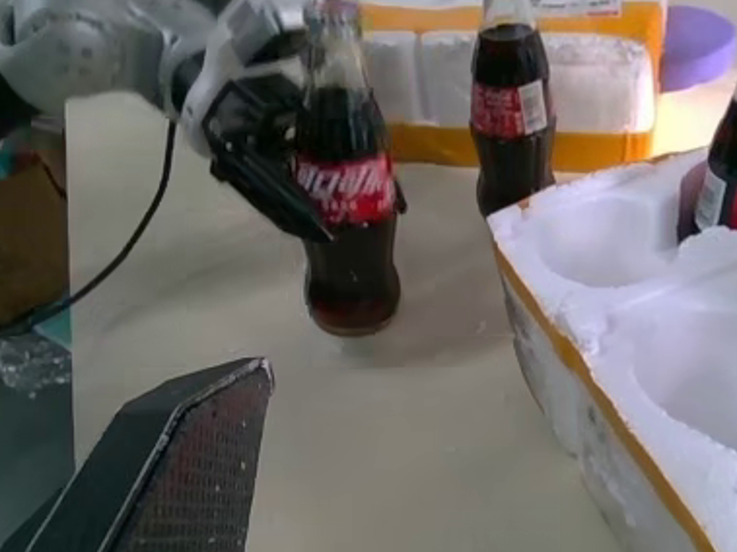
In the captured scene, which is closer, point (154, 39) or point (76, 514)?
point (76, 514)

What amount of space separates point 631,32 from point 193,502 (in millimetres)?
510

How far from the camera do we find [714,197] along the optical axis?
349 mm

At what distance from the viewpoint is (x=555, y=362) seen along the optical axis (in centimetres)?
33.6

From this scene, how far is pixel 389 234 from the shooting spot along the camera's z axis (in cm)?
41.7

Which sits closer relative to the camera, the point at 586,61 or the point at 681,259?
the point at 681,259

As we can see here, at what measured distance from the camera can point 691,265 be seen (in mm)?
333

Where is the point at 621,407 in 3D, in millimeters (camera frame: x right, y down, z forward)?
(95, 49, 276)

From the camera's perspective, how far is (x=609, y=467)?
0.30 metres

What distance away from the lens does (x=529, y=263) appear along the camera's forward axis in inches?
13.89

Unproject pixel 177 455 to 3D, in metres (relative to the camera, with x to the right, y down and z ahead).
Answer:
(-0.017, 0.017, 0.071)

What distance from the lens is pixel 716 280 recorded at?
0.32m

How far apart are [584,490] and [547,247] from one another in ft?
0.39

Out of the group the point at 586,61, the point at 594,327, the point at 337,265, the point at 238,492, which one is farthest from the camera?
the point at 586,61

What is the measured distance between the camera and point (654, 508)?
10.47 inches

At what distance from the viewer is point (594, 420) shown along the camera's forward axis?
306 mm

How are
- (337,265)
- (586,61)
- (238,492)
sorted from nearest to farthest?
1. (238,492)
2. (337,265)
3. (586,61)

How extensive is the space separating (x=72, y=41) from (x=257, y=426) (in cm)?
40.1

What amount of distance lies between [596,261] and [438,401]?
11.6 cm

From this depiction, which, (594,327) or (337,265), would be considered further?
(337,265)

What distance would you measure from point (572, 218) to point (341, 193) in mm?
115

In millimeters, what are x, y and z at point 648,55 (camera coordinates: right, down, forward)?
(186, -146, 505)

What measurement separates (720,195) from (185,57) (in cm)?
29.6
